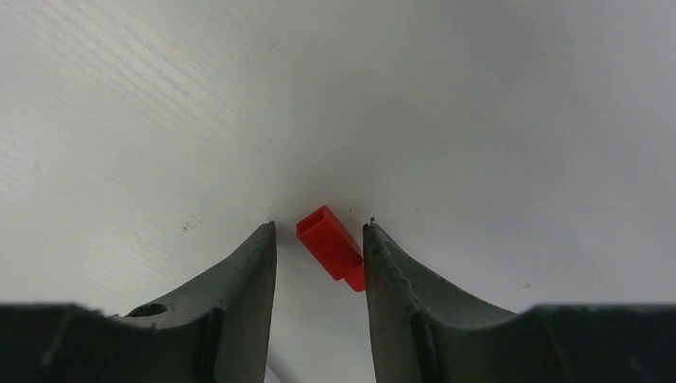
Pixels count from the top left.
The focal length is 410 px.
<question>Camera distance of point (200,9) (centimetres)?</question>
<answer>Approx. 12.1 centimetres</answer>
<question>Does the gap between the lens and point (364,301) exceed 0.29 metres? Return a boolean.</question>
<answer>False</answer>
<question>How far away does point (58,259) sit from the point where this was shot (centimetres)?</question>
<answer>Approx. 14.9 centimetres</answer>
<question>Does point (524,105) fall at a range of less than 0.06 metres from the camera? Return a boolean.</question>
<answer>False</answer>
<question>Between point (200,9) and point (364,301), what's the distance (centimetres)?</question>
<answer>Approx. 12.2 centimetres</answer>
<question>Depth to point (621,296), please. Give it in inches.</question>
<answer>Approx. 7.2 inches</answer>
